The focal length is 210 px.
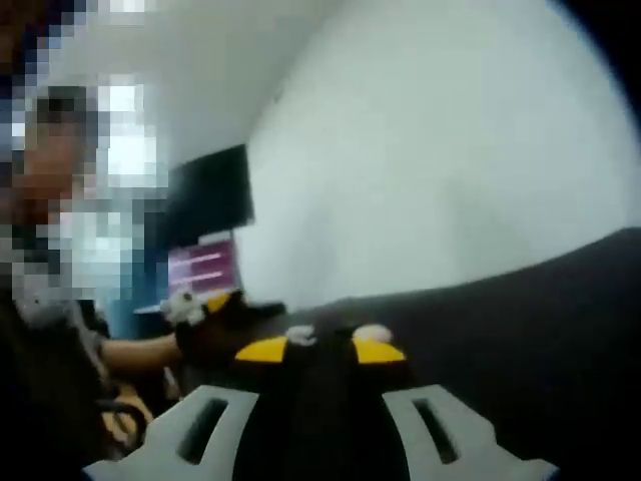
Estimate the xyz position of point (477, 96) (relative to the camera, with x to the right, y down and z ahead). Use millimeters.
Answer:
(466, -437, 393)

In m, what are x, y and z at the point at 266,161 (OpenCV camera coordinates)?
(-0.442, -0.643, 1.581)

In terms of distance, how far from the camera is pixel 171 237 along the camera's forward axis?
771mm

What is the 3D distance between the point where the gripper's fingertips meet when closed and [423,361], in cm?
13.8

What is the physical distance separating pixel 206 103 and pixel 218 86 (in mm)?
221

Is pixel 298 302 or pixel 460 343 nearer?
pixel 460 343

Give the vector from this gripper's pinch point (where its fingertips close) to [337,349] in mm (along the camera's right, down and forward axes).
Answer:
(12, 116, 180)

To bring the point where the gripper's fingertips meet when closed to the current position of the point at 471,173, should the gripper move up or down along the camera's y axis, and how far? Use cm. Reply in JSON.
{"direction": "up", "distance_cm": 25.3}

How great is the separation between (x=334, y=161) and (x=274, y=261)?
2.979ft

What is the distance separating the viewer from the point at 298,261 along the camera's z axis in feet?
4.261

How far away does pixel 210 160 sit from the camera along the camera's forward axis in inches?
31.19

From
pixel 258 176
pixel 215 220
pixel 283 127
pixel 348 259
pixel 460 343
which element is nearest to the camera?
pixel 460 343

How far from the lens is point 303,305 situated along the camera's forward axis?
1.306 metres

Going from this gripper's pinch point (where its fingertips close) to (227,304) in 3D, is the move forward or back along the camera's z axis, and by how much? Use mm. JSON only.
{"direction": "forward", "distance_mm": 195}

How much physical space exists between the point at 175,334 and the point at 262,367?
0.398m

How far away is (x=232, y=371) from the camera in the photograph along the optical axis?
0.069 metres

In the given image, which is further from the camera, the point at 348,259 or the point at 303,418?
the point at 348,259

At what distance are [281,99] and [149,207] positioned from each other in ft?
3.937

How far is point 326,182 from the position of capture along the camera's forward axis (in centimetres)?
102.8

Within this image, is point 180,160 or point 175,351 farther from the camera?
point 180,160

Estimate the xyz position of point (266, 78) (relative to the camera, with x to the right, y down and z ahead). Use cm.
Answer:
(-46.0, -136.2, 134.3)

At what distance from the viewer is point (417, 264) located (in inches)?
26.67

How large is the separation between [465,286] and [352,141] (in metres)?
0.724

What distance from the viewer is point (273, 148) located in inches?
58.17

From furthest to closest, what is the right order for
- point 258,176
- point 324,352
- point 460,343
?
point 258,176
point 324,352
point 460,343

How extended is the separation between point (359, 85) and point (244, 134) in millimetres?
1676

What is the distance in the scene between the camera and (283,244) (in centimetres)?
143.6
